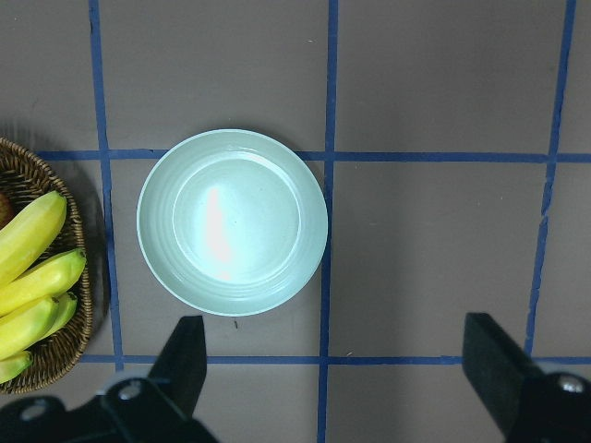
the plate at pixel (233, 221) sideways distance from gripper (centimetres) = 9 to the left
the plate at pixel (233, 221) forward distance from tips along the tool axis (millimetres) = 304
